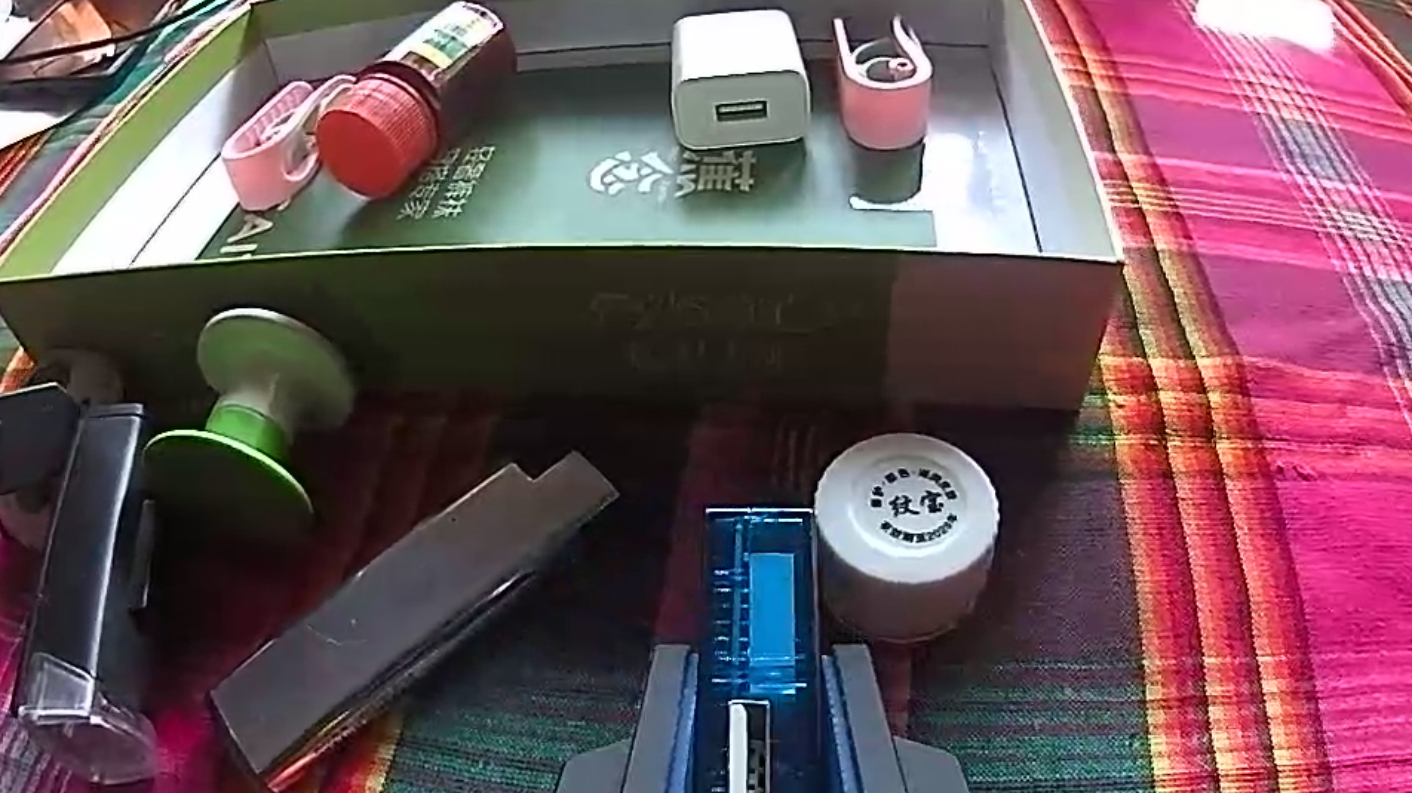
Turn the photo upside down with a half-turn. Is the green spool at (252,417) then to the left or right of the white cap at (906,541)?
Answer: right
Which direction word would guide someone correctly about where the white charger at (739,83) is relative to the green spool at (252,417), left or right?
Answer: right
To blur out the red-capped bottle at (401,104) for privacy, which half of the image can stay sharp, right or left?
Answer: right
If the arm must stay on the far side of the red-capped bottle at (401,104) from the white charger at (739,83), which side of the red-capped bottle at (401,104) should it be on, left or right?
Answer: left
